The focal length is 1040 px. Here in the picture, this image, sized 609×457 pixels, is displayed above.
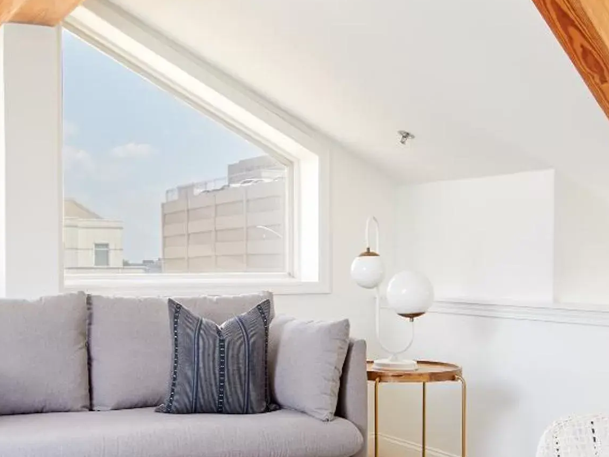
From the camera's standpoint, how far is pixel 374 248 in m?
5.42

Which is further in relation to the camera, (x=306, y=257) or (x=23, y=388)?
(x=306, y=257)

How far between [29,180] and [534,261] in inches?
87.8

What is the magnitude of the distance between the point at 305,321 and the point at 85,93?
1.83 m

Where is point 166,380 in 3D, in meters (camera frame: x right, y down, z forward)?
(-0.54, 0.59, 4.00)

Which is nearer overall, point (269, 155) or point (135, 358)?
point (135, 358)

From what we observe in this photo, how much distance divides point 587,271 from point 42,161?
95.5 inches

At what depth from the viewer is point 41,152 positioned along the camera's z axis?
4516 mm

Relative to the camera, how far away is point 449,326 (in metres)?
4.89

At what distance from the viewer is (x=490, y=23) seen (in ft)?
12.4

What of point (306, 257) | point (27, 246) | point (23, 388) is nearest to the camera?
point (23, 388)

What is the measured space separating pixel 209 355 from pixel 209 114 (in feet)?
6.19

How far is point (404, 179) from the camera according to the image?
5.53 meters

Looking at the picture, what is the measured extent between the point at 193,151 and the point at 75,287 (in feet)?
3.09

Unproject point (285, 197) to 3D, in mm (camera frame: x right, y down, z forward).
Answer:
(-103, -162, 5559)

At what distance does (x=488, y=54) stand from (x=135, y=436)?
1.90 meters

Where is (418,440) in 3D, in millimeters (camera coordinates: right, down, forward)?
(553, 1033, 5073)

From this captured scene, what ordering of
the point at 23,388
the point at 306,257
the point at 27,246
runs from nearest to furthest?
the point at 23,388 < the point at 27,246 < the point at 306,257

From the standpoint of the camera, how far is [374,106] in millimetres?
4833

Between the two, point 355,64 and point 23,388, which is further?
point 355,64

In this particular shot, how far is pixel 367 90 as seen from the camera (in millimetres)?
4710

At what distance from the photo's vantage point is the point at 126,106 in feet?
17.0

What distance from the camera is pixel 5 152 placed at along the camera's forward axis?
446 cm
